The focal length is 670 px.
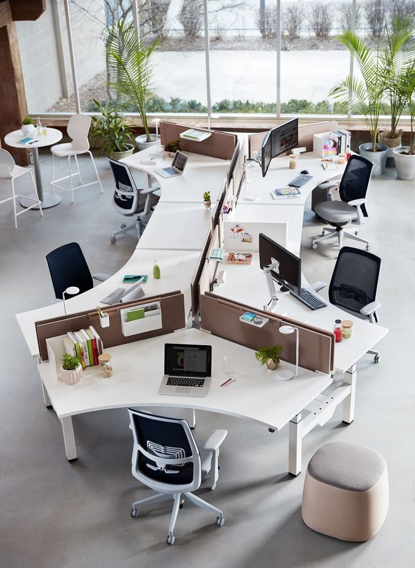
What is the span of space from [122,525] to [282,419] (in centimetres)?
123

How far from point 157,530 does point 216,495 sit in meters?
0.47

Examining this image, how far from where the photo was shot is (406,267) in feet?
23.0

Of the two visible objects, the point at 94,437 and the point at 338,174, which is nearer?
the point at 94,437

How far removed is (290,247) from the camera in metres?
5.98

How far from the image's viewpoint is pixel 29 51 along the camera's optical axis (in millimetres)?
10180

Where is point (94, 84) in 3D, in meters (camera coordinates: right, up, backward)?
(-1.79, 3.16, -10.59)

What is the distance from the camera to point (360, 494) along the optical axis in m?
3.92

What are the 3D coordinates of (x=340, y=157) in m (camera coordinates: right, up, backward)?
(1.54, 1.47, -7.77)

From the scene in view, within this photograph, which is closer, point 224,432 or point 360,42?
point 224,432

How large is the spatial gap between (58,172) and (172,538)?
6.91 m

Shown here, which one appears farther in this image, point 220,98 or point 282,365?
point 220,98

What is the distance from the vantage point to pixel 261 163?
7148 millimetres

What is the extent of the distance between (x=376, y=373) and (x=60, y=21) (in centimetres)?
769

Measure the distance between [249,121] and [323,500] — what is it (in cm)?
734

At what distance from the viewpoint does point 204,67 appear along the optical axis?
10234mm

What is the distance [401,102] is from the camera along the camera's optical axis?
8883mm

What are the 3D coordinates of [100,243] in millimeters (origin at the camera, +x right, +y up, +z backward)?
(-1260, 470, -7852)

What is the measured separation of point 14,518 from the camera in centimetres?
436

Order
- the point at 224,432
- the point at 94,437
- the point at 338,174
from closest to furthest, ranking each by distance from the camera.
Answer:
the point at 224,432 → the point at 94,437 → the point at 338,174

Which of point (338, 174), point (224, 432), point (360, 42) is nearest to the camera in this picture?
point (224, 432)

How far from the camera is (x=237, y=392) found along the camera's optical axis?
14.4ft

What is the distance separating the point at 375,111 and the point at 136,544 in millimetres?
6781
